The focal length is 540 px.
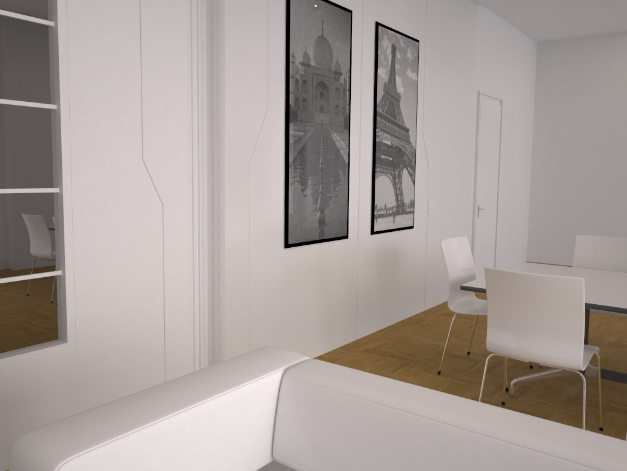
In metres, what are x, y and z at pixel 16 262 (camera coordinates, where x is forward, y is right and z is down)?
(2.55, -1.40, 0.18)

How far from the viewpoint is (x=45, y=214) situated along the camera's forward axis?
2646mm

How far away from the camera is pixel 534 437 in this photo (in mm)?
1127

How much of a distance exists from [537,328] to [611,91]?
22.1 feet

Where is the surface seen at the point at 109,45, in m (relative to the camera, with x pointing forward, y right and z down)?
(2.81, -1.05, -0.92)

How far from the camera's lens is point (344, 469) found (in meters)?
1.35

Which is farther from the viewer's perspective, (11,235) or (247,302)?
(247,302)

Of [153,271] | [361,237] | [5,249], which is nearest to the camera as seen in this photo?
[5,249]

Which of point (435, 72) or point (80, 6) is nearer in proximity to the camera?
point (80, 6)

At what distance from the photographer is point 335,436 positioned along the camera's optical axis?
54.1 inches

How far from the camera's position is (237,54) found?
3301 millimetres

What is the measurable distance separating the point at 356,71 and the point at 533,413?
276 centimetres

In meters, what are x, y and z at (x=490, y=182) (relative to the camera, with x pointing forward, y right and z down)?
(7.31, 2.39, -0.56)

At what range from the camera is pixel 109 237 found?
2.88 metres

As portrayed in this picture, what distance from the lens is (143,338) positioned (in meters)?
3.09

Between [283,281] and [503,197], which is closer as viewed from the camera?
[283,281]

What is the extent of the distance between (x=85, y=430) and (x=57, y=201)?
5.99 ft

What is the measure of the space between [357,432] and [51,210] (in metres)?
2.01

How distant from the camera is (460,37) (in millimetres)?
5888

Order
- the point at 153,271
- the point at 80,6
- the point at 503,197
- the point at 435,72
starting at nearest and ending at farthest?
1. the point at 80,6
2. the point at 153,271
3. the point at 435,72
4. the point at 503,197

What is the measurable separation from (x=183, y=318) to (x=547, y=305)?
2.05 meters

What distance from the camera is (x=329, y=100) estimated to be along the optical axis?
4.04m

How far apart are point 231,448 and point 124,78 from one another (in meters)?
2.17
